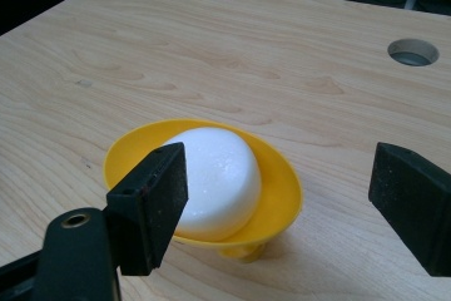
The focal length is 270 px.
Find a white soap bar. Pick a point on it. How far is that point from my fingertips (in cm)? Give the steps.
Where the fingertips would meet: at (277, 166), depth ~ 11.2 cm
White soap bar: at (222, 167), depth ~ 14.7 cm
Forward = object depth - fingertip depth = 14.7 - 11.2 = 3.5 cm
Right of the fingertips ~ -2.7 cm
Down from the fingertips ~ 0.3 cm
Total distance = sqrt(forward**2 + right**2 + down**2) = sqrt(3.5**2 + (-2.7)**2 + 0.3**2) = 4.4 cm
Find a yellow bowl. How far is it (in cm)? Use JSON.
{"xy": [241, 247], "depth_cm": 13.3}
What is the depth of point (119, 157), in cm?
17.8
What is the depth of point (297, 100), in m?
0.263
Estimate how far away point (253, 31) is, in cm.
34.5
